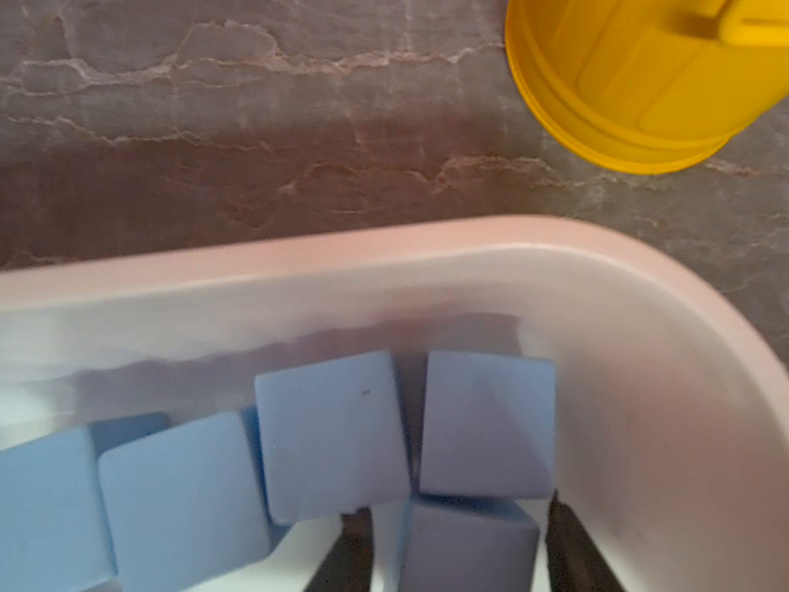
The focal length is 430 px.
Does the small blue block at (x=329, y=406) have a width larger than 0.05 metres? Nope.
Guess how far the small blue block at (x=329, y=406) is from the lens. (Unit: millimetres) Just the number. 94
